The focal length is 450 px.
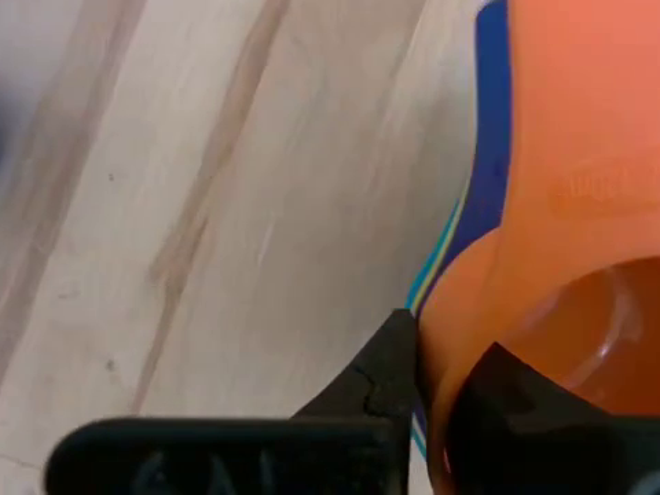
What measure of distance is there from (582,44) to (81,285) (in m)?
0.168

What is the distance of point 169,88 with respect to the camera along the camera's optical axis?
0.166 m

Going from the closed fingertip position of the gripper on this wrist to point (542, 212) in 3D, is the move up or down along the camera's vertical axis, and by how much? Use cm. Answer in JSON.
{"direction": "up", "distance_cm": 2.5}

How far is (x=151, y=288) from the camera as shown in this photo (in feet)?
0.542

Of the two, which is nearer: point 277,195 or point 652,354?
point 652,354

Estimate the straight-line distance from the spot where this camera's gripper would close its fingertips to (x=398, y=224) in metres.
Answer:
0.061

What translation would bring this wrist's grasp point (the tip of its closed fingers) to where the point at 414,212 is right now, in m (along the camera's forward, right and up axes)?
(0.055, 0.010, 0.032)

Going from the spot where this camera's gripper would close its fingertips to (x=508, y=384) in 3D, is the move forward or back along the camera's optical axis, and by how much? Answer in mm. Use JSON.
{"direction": "back", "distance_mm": 43}

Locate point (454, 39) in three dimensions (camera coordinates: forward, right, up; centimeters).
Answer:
(16.2, 4.7, 7.8)

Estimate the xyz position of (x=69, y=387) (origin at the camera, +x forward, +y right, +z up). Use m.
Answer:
(0.166, -0.092, -0.050)

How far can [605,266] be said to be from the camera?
67 mm

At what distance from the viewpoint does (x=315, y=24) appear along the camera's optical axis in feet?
0.539

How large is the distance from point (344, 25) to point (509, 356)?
137 mm

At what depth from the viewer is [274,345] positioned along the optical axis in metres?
0.163

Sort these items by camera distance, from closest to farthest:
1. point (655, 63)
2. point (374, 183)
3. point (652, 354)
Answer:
point (655, 63)
point (652, 354)
point (374, 183)

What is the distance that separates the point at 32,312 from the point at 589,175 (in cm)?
18.0

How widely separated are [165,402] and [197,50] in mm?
127

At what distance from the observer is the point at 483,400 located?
0.062 meters

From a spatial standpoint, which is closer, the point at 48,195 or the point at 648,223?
the point at 648,223

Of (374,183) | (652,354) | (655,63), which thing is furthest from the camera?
(374,183)

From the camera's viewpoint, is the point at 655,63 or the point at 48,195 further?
the point at 48,195

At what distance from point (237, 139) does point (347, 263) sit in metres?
0.060

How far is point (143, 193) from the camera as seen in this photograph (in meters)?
0.166

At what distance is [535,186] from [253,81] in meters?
0.125

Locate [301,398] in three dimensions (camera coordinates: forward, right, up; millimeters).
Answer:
(163, -10, -55)

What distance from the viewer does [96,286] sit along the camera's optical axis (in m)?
0.166

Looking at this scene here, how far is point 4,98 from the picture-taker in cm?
16.8
